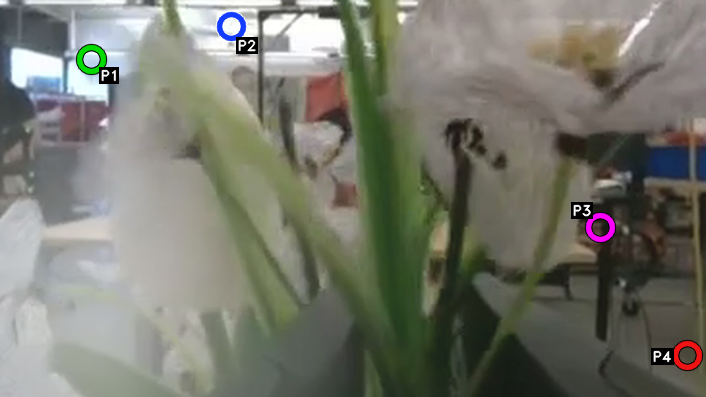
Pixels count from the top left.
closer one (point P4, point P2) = point P4
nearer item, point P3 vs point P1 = point P3
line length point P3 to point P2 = 9.7 feet
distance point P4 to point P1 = 14.5 feet
